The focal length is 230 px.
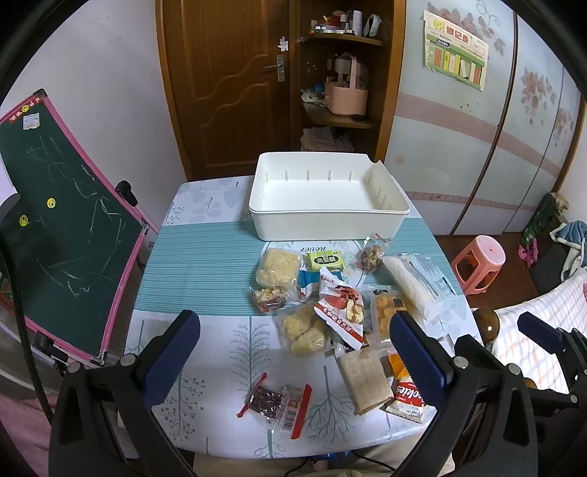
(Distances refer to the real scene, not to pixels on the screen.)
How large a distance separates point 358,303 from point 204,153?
161.6cm

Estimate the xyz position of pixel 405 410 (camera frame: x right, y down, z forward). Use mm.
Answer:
(158, 224, 224)

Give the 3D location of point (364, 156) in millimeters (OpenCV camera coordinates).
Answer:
(190, -244, 539)

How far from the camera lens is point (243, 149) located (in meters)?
1.511

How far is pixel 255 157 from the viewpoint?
1.570 m

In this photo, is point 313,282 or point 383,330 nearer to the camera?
point 383,330

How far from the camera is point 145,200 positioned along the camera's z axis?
3.542ft

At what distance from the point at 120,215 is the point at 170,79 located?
1151 millimetres

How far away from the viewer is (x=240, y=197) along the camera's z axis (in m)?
0.555

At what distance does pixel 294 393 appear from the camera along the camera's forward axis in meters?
0.268

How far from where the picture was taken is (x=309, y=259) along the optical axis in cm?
40.3

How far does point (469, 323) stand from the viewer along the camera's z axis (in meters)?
0.315

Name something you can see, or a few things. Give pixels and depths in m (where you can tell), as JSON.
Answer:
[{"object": "long white pack", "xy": [418, 284], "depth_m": 0.318}, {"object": "red-trimmed packet", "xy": [279, 402], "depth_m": 0.258}, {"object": "green chalkboard", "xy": [55, 228]}, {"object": "empty white bin", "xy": [330, 220], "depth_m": 0.404}, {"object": "red apple-print bag", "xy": [343, 306], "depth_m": 0.289}]

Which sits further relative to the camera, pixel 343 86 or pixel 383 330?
pixel 343 86

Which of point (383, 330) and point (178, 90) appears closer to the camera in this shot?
point (383, 330)

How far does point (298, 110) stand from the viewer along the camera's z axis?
1285mm

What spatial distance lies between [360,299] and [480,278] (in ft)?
3.714

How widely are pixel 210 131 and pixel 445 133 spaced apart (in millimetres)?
1470
